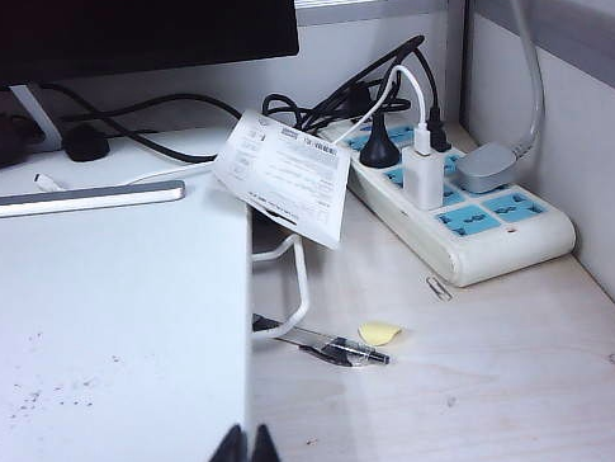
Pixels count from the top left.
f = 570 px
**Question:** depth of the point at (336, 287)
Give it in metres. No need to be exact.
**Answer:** 0.42

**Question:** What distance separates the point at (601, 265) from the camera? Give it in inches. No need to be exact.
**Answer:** 15

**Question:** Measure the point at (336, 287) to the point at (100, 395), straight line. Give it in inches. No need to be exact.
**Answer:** 8

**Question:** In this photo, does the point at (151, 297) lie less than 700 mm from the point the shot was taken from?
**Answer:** yes

